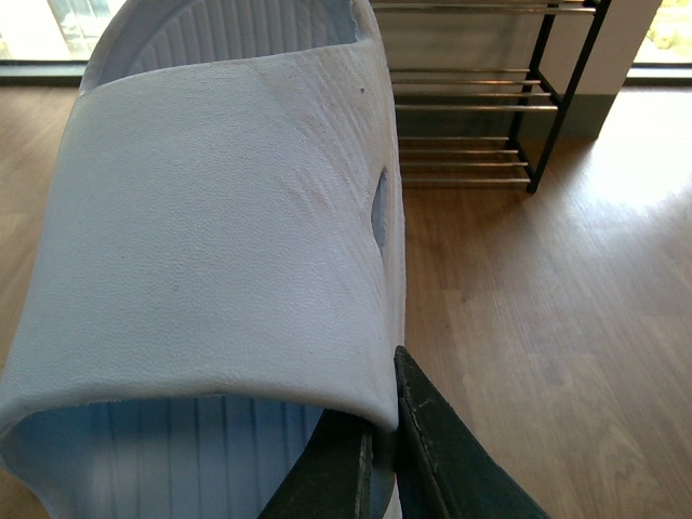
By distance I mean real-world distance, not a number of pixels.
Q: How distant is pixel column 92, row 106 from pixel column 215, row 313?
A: About 2.3 in, straight-line.
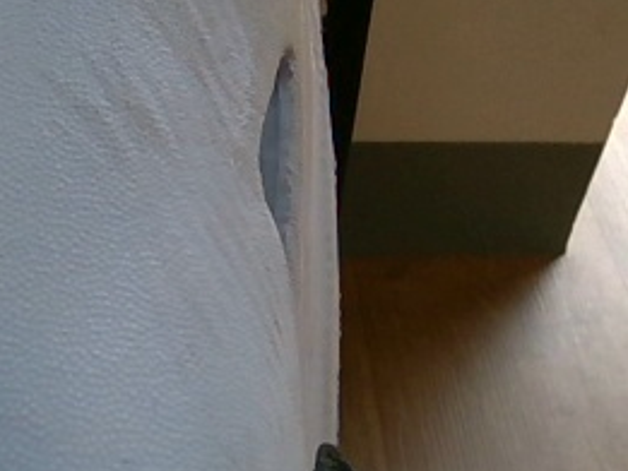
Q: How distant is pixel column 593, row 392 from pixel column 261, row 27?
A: About 25.8 in, straight-line.
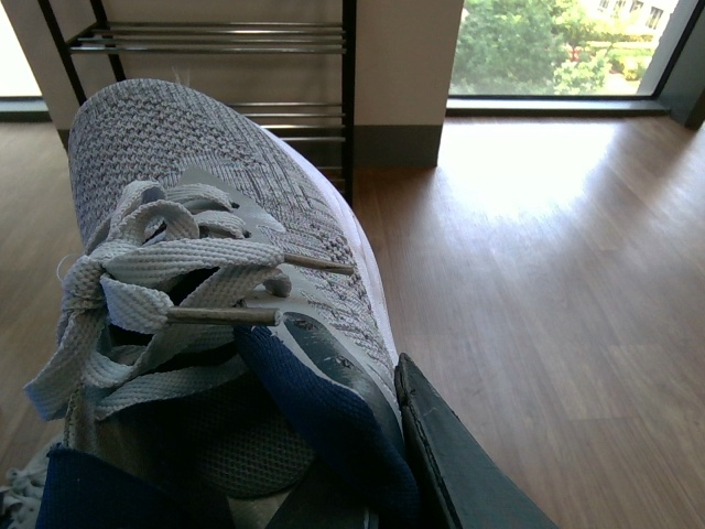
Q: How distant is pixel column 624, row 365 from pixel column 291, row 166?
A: About 28.9 in, straight-line.
